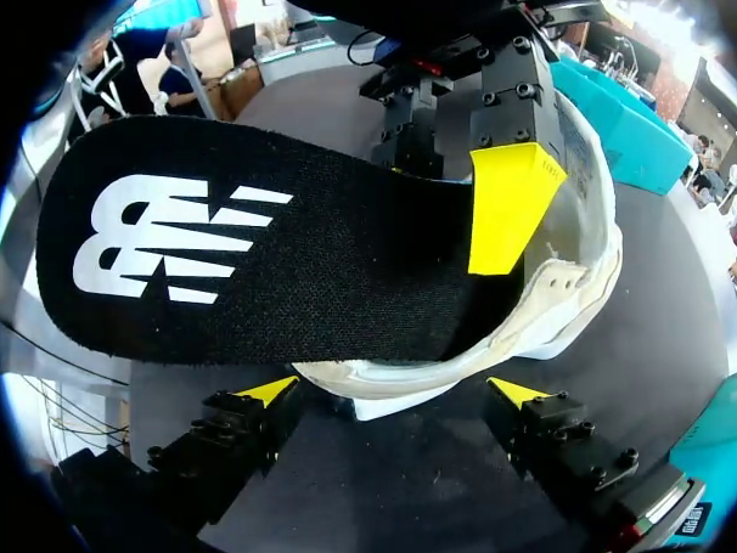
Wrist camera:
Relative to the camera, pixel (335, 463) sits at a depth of 0.150 metres.
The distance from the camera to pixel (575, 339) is 0.166 metres.
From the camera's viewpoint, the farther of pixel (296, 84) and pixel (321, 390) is pixel (296, 84).
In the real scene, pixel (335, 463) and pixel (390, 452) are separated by 0.043 metres, point to point.
